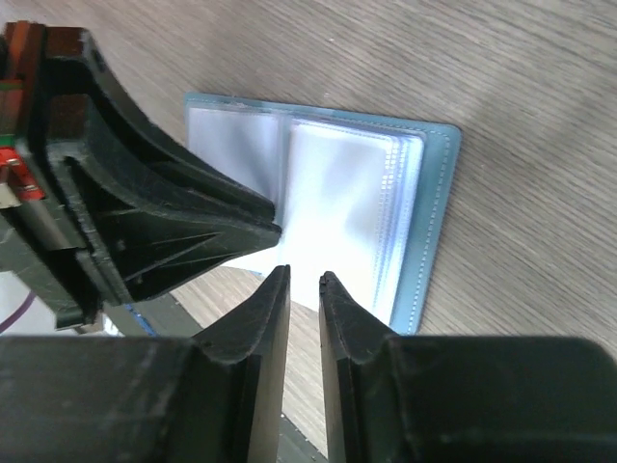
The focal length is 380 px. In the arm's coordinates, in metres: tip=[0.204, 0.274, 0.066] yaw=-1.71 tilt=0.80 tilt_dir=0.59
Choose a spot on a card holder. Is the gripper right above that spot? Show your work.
Card holder: pixel (339, 173)
Where the gripper would land: (352, 248)
Offset right in the image ~ -0.006 m
Offset up in the image ~ 0.036 m
Image right, in the arm's axes = (cos(yaw), sin(yaw)) = (cos(-1.71), sin(-1.71)) = (-0.139, -0.990)
Image up, in the arm's axes = (-sin(yaw), cos(yaw)) = (0.990, -0.139)
Move = offset right * image right + offset up * image up = -0.006 * (-0.139, -0.990) + 0.036 * (0.990, -0.139) = (0.036, 0.001) m
New position = tip + move = (0.204, 0.274) + (0.036, 0.001) = (0.240, 0.275) m
Length of the move = sqrt(0.036**2 + 0.001**2) = 0.036 m
Lined up (within 0.02 m)? 0.036 >= 0.02, so no
